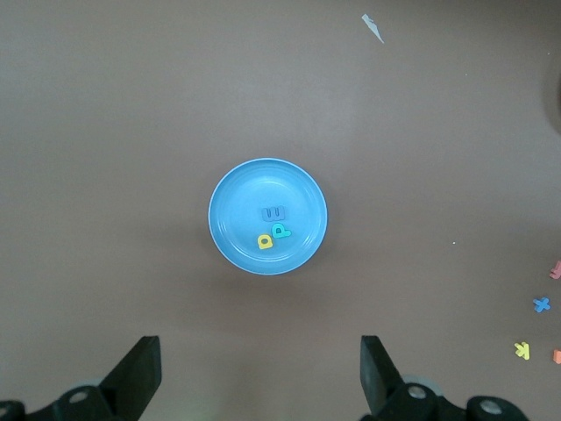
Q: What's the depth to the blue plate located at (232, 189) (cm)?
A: Roughly 57.4 centimeters.
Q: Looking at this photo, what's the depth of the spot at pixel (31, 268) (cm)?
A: Close to 60.1 centimeters.
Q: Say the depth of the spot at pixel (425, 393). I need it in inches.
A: 4.0 inches.
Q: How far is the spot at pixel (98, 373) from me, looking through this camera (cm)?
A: 63.3 centimeters or so.
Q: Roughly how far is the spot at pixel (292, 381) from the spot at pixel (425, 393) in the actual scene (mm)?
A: Just about 601 millimeters.
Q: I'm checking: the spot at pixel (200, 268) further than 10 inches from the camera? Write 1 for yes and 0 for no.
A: 1
